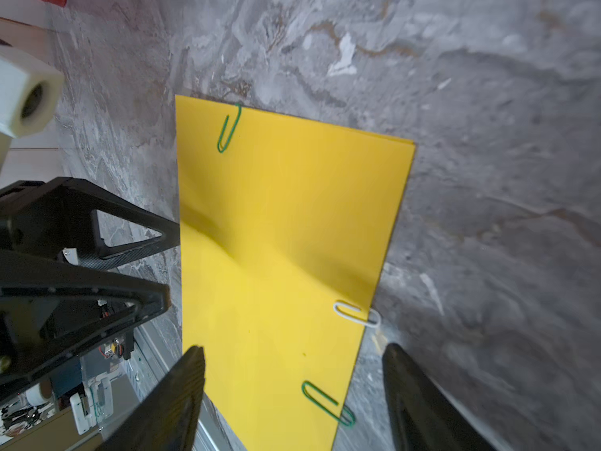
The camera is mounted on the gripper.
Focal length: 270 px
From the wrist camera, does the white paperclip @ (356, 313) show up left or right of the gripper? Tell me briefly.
right
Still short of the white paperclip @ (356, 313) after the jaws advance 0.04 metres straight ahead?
no
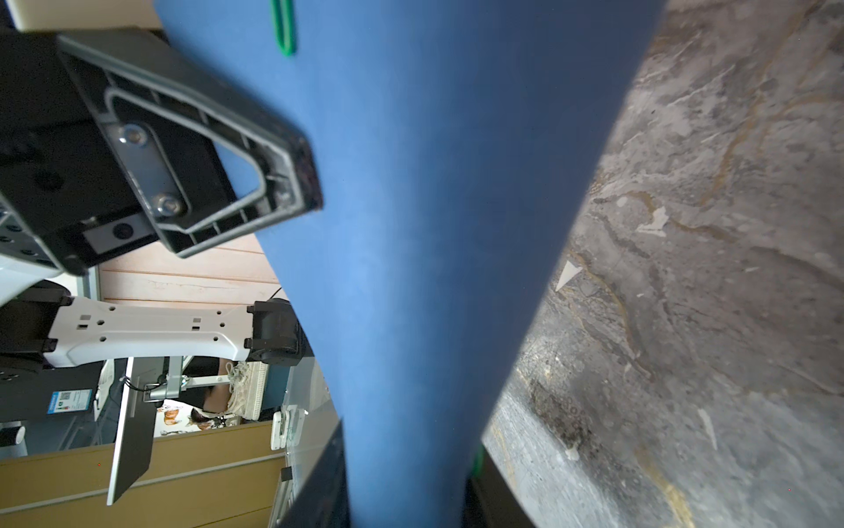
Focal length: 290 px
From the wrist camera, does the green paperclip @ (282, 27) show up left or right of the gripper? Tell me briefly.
left
